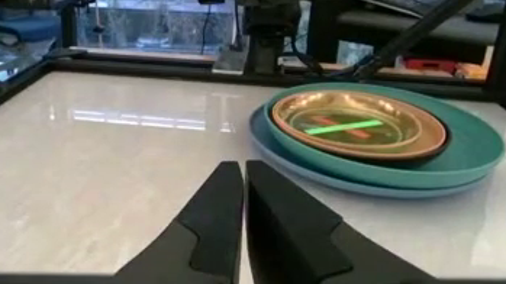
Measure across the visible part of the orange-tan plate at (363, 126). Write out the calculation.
Actual size ≈ 17.8 cm
Edge pixels: (273, 112), (445, 139)
Apparent size = sqrt((445 - 273)^2 + (139 - 112)^2) = 174 px
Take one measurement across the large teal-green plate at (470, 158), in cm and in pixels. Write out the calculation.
Actual size ≈ 23.3 cm
Edge pixels: (266, 119), (504, 153)
Apparent size = sqrt((504 - 266)^2 + (153 - 119)^2) = 240 px
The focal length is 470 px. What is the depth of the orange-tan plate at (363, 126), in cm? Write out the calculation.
Distance from the camera = focal length * actual size / apparent size = 470 * 17.8 / 174 = 48.1 cm
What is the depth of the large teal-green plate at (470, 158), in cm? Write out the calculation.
Distance from the camera = focal length * actual size / apparent size = 470 * 23.3 / 240 = 45.6 cm
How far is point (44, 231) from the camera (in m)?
0.38
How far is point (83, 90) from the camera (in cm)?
70.3
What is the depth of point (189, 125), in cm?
59.3
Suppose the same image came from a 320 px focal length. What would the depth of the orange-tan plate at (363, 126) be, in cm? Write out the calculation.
Distance from the camera = focal length * actual size / apparent size = 320 * 17.8 / 174 = 32.7 cm
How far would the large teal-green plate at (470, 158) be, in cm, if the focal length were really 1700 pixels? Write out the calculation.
Distance from the camera = focal length * actual size / apparent size = 1700 * 23.3 / 240 = 165.0 cm
